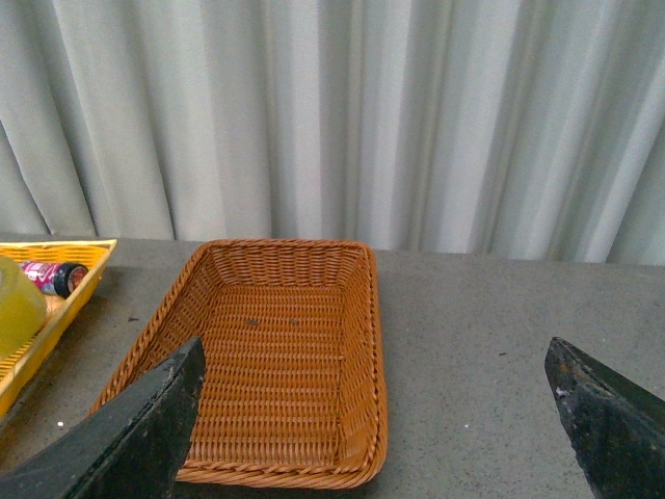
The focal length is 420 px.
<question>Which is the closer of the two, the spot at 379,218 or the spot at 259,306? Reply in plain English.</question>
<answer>Going with the spot at 259,306.</answer>
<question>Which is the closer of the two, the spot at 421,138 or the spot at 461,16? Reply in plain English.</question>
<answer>Going with the spot at 461,16.</answer>
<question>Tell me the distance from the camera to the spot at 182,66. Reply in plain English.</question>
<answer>The spot at 182,66 sits about 0.582 m away.</answer>
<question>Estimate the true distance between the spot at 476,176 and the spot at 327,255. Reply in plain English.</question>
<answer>Roughly 0.268 m in a straight line.</answer>
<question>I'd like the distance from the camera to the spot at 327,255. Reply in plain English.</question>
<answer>It's 0.583 m away.</answer>
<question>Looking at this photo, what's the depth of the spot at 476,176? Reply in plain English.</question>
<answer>It's roughly 0.643 m from the lens.</answer>
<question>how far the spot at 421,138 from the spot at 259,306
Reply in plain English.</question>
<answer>Somewhere around 0.360 m.</answer>
